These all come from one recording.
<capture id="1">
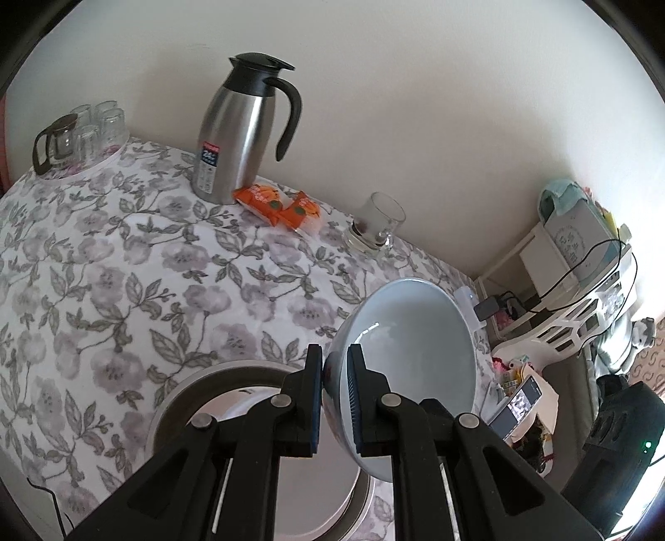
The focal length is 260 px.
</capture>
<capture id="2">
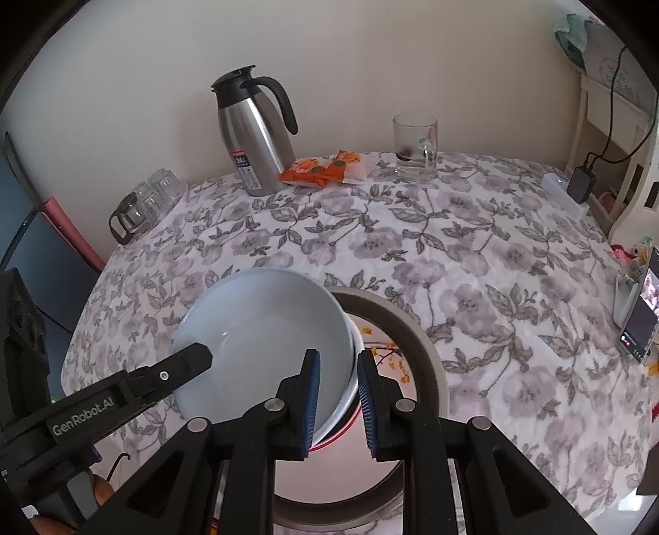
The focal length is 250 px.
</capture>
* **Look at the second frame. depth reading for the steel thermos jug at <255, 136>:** 15.5 inches.
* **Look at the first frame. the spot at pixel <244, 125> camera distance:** 12.9 inches.
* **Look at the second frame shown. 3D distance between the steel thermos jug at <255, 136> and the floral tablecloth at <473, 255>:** 16.7 inches.
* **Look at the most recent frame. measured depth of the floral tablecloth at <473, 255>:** 12.2 inches.
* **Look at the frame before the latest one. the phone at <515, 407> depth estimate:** 14.9 inches.
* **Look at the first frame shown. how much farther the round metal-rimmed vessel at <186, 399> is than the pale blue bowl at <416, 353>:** 1.2 inches.
